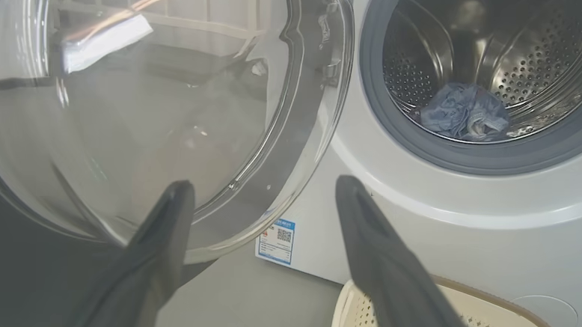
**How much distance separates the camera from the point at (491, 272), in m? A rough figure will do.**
It's 0.57 metres away.

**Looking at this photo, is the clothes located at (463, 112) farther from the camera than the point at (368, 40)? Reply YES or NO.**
YES

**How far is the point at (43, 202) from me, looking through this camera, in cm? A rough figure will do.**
It's about 23 centimetres away.

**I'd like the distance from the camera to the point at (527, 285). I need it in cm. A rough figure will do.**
It's about 57 centimetres away.

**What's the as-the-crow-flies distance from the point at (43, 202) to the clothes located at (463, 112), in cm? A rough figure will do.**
Estimated: 59 centimetres.

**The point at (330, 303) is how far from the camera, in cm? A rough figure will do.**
That's 68 centimetres.

